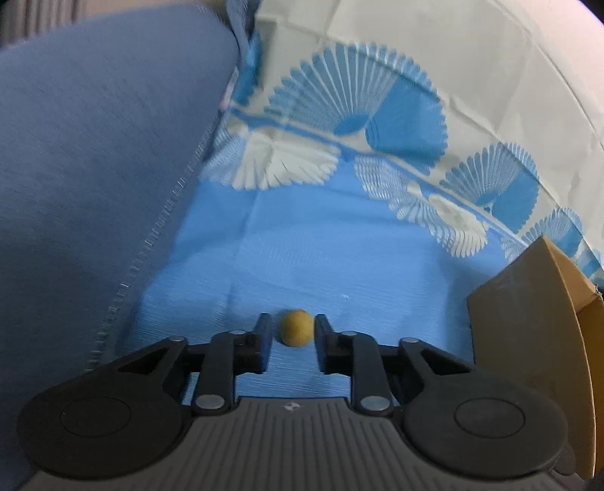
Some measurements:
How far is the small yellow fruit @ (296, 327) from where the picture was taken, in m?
It's roughly 0.199 m from the lens.
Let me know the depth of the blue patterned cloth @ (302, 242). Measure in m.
0.269 m or so.
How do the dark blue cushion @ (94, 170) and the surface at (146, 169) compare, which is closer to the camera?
That's the dark blue cushion @ (94, 170).
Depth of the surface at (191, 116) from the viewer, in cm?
19.7 cm, roughly.
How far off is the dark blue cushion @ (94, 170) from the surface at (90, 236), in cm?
My estimate is 3.0 cm.
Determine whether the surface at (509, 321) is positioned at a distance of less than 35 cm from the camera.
Yes.
